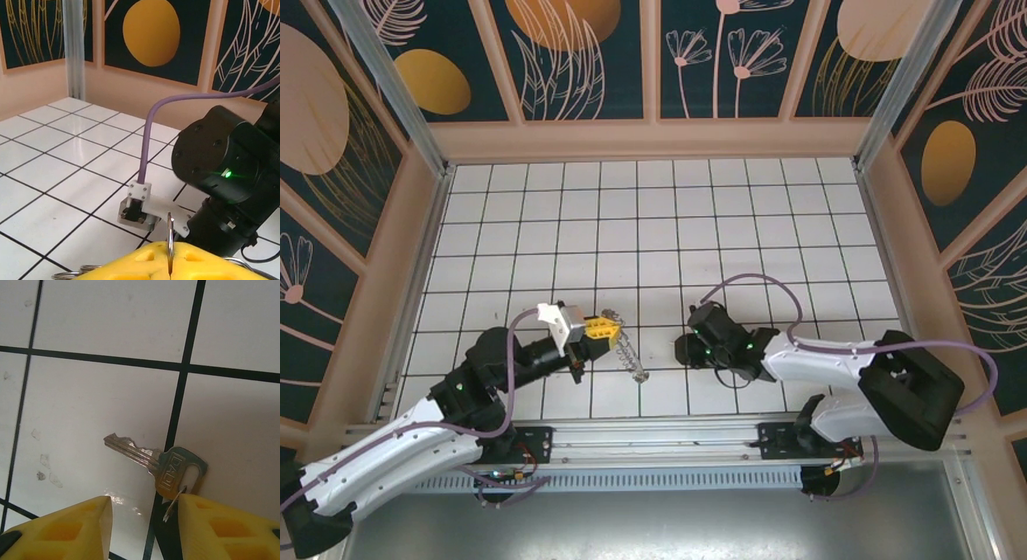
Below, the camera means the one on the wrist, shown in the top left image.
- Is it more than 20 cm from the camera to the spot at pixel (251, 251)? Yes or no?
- yes
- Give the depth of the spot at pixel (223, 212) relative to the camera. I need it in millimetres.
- 254 mm
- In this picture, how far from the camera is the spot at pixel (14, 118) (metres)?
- 0.774 m
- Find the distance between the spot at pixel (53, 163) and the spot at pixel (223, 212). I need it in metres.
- 0.423 m
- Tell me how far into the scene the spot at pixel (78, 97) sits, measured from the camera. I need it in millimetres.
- 995 mm
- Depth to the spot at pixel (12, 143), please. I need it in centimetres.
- 66.0 cm
